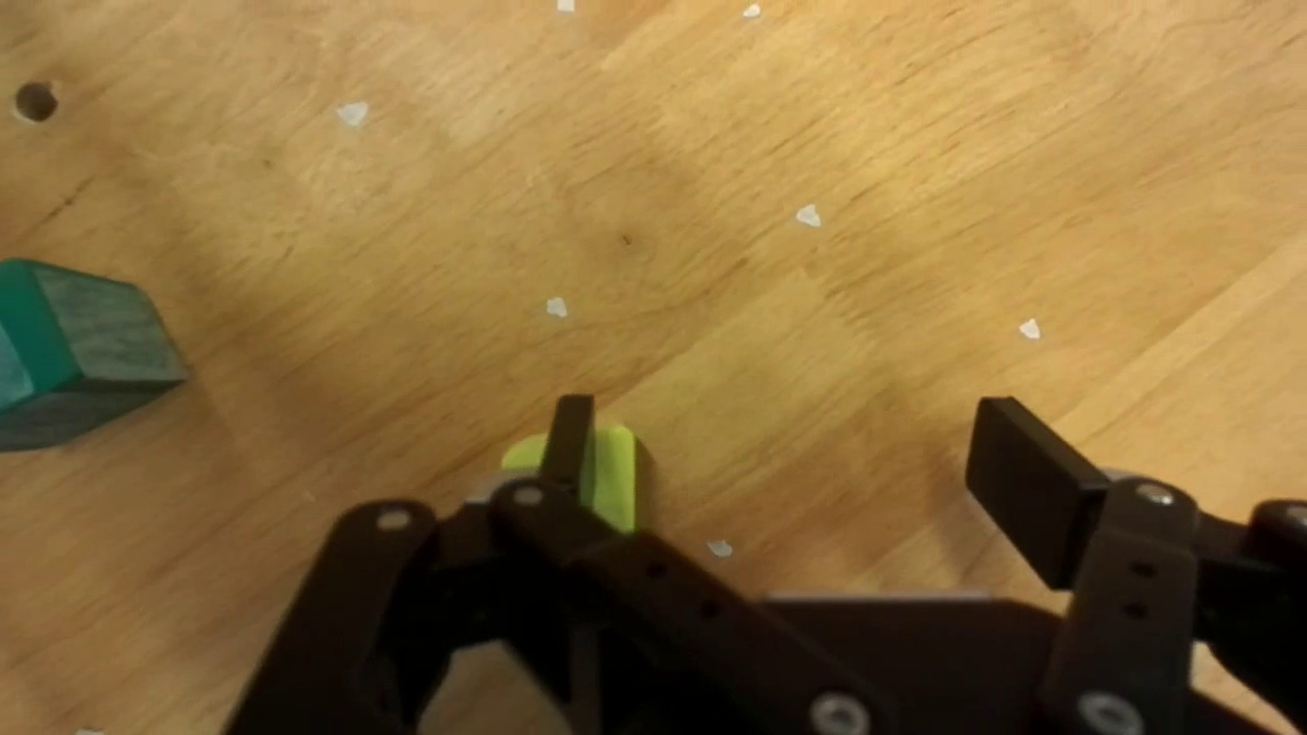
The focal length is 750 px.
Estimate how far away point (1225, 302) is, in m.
0.210
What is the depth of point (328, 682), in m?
0.079
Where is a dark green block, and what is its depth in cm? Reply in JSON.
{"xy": [88, 353], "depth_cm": 15.3}
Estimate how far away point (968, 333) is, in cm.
20.4
